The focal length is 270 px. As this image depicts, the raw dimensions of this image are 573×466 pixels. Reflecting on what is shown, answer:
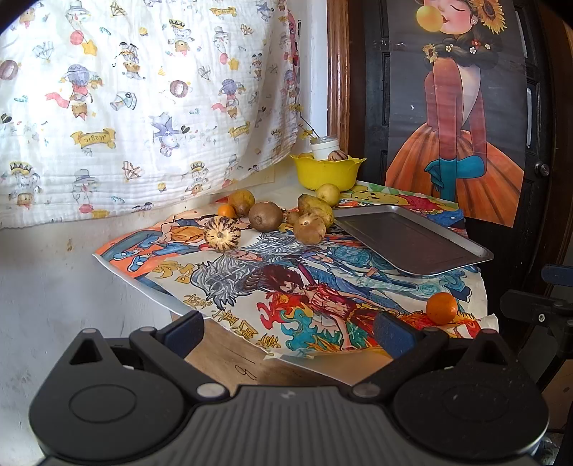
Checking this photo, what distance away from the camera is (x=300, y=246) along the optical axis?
39.2 centimetres

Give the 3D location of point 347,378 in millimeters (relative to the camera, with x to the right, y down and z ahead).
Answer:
(43, 95, 175)

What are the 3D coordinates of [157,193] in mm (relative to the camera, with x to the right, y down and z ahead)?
(-215, -91, 390)

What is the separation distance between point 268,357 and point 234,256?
0.616ft

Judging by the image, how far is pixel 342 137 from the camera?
819 mm

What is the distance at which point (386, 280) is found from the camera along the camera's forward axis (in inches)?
12.06

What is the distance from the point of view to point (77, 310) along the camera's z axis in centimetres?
32.5

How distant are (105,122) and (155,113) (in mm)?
87

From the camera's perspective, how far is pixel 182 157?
0.405 m

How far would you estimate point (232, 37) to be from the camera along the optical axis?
414mm

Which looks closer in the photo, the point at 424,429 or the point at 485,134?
the point at 424,429

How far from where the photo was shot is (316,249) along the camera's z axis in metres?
0.379

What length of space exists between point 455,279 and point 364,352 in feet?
0.596

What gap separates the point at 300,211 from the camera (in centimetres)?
45.3

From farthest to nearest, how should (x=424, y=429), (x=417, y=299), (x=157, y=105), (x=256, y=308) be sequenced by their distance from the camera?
(x=157, y=105) > (x=417, y=299) > (x=256, y=308) > (x=424, y=429)

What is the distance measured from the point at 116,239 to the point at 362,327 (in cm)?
38.7

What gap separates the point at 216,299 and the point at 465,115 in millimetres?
1057

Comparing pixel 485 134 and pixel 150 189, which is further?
pixel 485 134

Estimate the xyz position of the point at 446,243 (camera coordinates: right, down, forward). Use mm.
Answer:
(272, -9, 402)

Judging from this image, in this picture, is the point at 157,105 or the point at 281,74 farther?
the point at 281,74

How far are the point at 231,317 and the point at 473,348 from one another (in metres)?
0.182

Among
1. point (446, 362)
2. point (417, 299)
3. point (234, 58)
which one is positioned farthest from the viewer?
point (234, 58)

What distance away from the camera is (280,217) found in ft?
1.429
